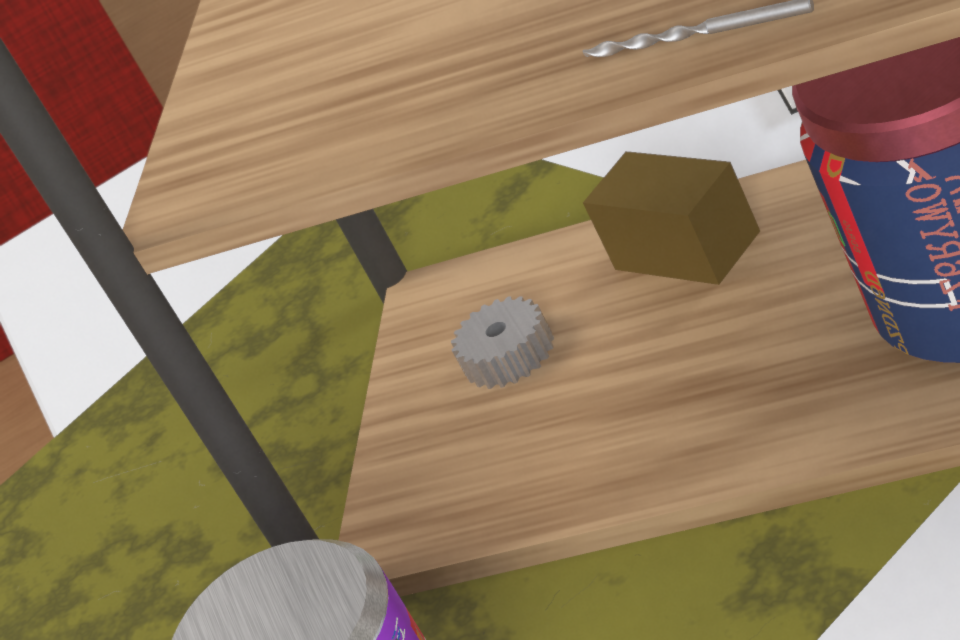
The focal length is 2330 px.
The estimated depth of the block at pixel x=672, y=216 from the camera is 827 mm.
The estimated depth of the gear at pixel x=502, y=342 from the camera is 844 mm.
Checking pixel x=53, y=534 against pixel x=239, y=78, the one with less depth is pixel x=239, y=78.
